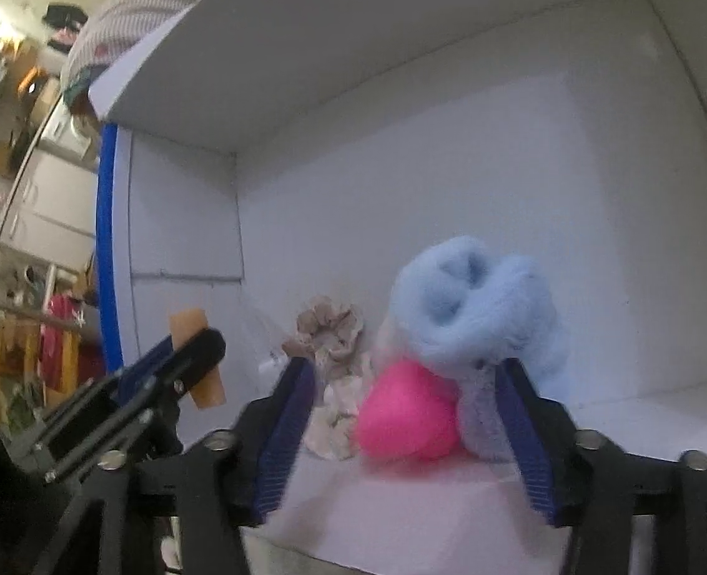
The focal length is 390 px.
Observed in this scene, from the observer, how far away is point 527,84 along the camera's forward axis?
166mm

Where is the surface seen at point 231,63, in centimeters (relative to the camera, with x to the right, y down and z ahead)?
(-7.6, -12.8, 18.9)

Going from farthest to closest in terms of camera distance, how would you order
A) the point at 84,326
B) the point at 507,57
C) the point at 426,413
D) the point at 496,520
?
the point at 84,326, the point at 507,57, the point at 426,413, the point at 496,520

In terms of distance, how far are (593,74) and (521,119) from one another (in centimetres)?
4.8

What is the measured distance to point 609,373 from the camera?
14.6 cm

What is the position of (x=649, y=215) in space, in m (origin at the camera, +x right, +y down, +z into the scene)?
(0.133, -0.032, 0.135)

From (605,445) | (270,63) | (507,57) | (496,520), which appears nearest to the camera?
(605,445)

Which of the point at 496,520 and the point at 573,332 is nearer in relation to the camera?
the point at 496,520

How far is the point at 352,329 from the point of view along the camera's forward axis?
8.69 inches

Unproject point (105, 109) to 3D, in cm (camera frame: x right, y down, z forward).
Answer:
(-17.9, -11.9, 20.7)

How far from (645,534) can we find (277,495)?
88mm

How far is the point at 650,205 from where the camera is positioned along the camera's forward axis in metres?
0.134

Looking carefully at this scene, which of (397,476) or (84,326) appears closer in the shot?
(397,476)

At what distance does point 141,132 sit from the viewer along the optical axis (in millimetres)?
233

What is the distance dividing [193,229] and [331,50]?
157 mm

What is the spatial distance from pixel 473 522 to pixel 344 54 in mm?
235

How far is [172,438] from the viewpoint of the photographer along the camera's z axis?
12.3cm

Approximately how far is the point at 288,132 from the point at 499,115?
0.514 ft

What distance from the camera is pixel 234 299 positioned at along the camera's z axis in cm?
28.6

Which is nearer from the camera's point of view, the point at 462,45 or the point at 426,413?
the point at 426,413

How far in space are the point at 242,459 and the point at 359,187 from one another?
18.2cm

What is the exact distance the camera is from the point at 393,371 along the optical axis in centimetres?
15.8

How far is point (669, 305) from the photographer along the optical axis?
0.426ft
